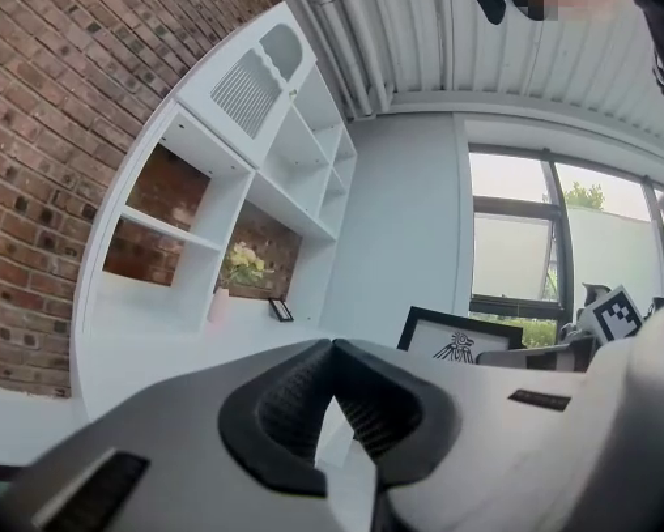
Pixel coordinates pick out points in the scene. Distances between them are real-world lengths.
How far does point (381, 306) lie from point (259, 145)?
3.636 feet

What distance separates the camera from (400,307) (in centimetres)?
120.5

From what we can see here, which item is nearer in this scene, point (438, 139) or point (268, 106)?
point (268, 106)

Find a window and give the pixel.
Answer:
(510, 247)

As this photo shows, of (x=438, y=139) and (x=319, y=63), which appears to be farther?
(x=438, y=139)

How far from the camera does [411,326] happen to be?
25.6cm

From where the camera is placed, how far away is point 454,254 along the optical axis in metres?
1.151

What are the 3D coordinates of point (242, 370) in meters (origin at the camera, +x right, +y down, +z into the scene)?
(-0.034, 0.041, 0.069)

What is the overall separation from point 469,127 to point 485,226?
3.054 ft

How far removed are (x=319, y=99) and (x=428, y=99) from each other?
1248 millimetres

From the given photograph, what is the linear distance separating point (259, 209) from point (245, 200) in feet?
0.356

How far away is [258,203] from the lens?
79.8 cm

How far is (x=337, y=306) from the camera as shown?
4.395 ft

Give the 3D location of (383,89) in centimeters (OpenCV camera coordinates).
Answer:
(41.1, -135.5, 113.8)

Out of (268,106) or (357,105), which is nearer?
(268,106)

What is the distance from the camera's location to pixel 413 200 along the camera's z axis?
1306 millimetres

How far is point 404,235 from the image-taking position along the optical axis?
50.43 inches

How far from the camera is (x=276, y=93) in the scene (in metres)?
0.479
